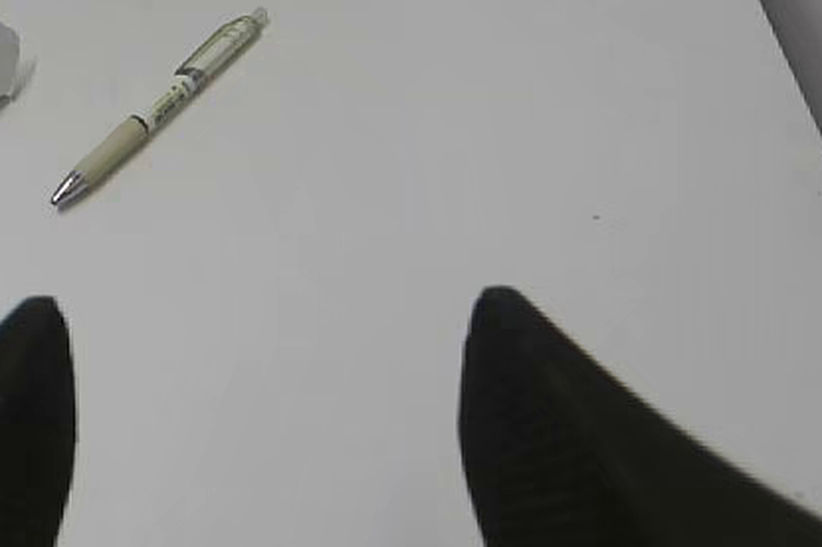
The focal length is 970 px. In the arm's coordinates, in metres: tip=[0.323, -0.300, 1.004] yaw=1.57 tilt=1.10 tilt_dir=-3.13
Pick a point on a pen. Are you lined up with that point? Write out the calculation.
Pen: pixel (163, 109)
Spot straight below the gripper: below the image
Error right in the image ≈ -0.047 m
Error up in the image ≈ 0.234 m
Image right, in the arm's axes = (cos(yaw), sin(yaw)) = (cos(1.57), sin(1.57)) = (0.001, 1.000)
Image up, in the arm's axes = (-sin(yaw), cos(yaw)) = (-1.000, 0.001)
Move = error right × image right + error up × image up = -0.047 × (0.001, 1.000) + 0.234 × (-1.000, 0.001) = (-0.234, -0.047) m
Goal = tip + move = (0.323, -0.300) + (-0.234, -0.047) = (0.089, -0.347) m
Distance to move = √((-0.234)² + (-0.047)²) = 0.239 m
Lined up (within 0.02 m)? 0.239 ≥ 0.02, so no
